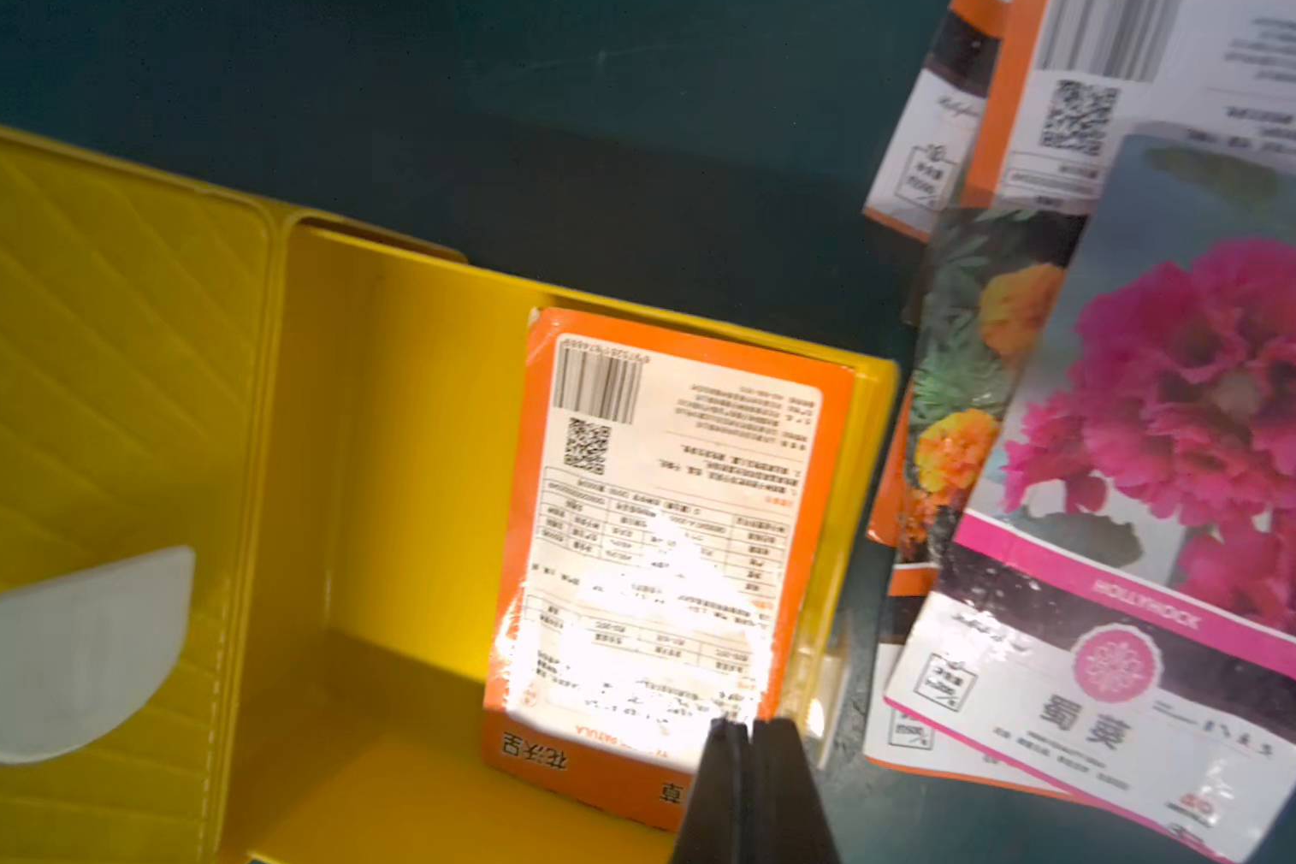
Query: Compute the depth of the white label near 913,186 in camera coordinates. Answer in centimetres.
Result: 18.5 cm
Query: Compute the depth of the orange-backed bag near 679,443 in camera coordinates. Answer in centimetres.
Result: 19.6 cm
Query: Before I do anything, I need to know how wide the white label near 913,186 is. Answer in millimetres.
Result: 23 mm
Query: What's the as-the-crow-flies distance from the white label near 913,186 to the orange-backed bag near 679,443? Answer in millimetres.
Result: 108 mm
